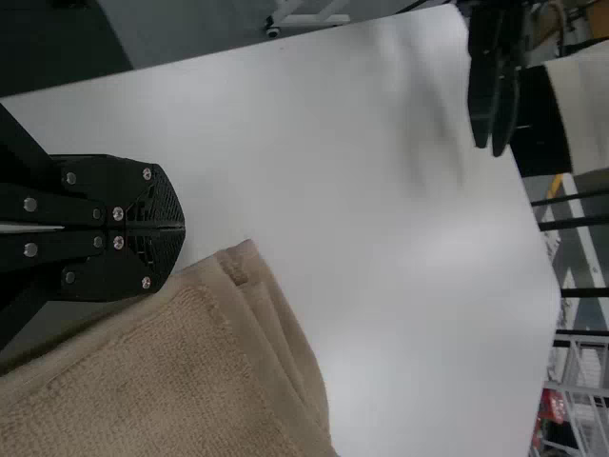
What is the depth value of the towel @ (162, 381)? 7.5 in
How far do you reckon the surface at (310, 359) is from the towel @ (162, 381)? 4.2 in
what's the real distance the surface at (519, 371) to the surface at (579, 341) 44.5 in
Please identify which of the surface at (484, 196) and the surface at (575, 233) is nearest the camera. the surface at (484, 196)
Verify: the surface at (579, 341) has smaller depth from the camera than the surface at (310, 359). no
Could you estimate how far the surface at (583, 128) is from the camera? 48.1 in
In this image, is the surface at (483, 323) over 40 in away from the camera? no
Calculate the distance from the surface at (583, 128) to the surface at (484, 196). 38.3 in
